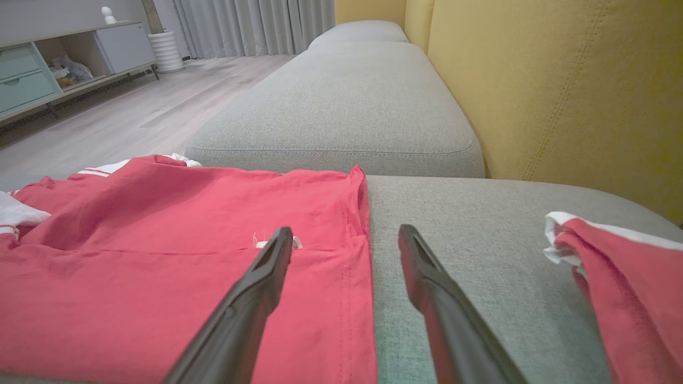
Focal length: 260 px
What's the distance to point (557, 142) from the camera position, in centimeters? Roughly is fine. 34 centimeters
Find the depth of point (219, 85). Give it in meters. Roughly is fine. 2.14 meters
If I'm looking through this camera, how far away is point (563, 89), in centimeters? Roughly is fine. 31 centimeters
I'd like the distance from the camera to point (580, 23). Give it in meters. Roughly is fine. 0.27 meters
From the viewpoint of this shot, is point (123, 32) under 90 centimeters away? No
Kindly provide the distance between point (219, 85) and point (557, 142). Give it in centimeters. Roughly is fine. 242 centimeters
